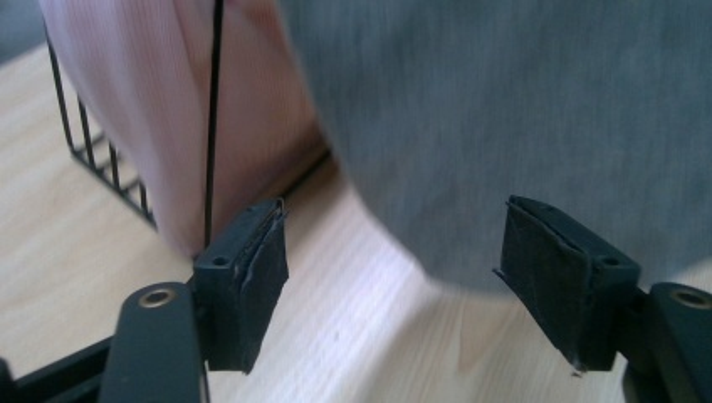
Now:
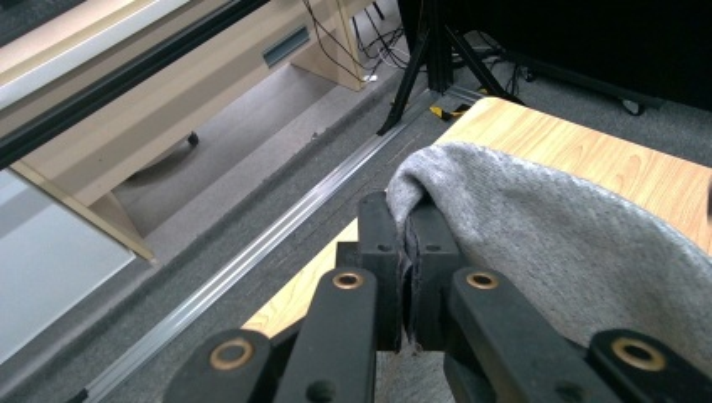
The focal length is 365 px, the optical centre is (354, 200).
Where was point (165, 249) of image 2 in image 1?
out of view
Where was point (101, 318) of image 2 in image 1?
out of view
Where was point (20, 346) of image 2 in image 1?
out of view
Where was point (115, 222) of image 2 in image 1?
out of view
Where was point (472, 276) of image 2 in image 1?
on the gripper
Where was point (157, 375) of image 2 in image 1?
out of view
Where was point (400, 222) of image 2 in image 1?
moved
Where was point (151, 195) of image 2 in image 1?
out of view
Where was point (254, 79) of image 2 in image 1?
out of view
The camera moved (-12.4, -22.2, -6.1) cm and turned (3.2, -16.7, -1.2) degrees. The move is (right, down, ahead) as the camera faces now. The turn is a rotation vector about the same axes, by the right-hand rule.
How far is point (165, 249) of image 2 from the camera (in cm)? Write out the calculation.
Match in image 1: out of view, so can't triangulate
Depth by eye ≈ 138.6 cm
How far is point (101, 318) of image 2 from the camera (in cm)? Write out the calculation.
Match in image 1: out of view, so can't triangulate
Depth by eye ≈ 126.7 cm
